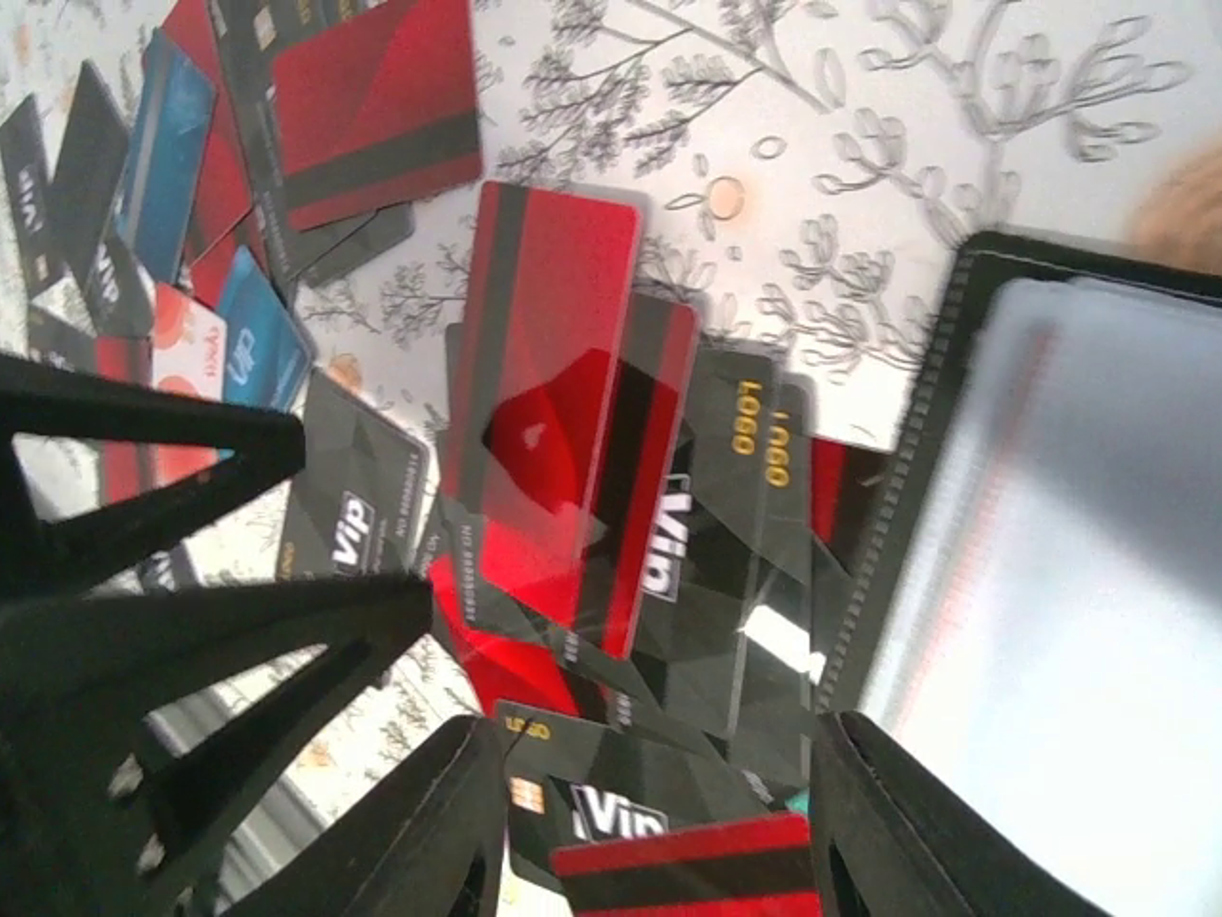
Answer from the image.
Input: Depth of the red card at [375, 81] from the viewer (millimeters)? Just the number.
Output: 232
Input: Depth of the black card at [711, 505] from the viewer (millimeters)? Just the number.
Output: 180
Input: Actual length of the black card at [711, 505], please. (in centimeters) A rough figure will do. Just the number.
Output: 9
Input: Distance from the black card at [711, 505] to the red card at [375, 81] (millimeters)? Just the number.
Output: 158
